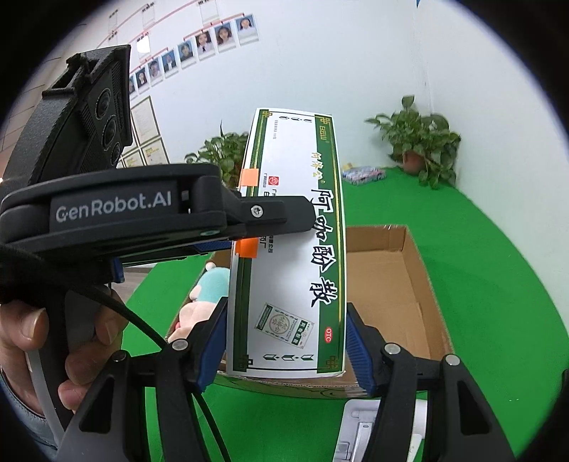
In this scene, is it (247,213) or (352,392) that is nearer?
(247,213)

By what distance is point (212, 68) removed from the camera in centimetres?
94.8

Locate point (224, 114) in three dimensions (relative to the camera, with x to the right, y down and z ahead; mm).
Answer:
(-369, -786, 1115)

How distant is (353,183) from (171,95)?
1.310 m

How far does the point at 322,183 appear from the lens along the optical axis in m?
0.133

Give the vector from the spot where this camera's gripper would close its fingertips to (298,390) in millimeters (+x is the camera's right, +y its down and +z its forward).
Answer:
(14, 143, 95)

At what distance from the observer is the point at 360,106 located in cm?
94.8

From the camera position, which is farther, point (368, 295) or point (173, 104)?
point (173, 104)

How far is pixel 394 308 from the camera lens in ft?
1.081

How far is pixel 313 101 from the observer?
3.262ft

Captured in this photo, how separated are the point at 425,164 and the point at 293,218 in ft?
3.180

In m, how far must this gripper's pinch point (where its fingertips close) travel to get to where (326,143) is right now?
0.114

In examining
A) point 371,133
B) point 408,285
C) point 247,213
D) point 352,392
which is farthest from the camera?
point 371,133

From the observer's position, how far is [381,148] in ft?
3.423

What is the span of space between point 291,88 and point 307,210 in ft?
3.923

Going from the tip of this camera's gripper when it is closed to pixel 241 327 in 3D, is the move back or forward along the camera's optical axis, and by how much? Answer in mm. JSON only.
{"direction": "back", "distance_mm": 24}

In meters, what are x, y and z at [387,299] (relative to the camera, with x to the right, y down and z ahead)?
(0.181, 0.099, 0.352)

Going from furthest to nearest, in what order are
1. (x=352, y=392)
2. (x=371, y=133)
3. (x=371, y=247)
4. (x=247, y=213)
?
(x=371, y=133), (x=371, y=247), (x=352, y=392), (x=247, y=213)

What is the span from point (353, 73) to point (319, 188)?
3.846 feet

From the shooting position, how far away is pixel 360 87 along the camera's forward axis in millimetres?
885

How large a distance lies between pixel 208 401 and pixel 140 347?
21.6cm

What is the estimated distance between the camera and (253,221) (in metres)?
0.093

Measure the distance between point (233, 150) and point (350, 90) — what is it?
2.330 ft

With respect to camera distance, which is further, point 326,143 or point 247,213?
point 326,143

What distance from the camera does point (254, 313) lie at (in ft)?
0.355

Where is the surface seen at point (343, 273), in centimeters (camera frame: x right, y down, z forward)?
(3.2, 1.7, 11.8)

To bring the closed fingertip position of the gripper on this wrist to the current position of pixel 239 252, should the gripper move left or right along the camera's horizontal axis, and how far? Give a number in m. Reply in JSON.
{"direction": "left", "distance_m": 0.026}
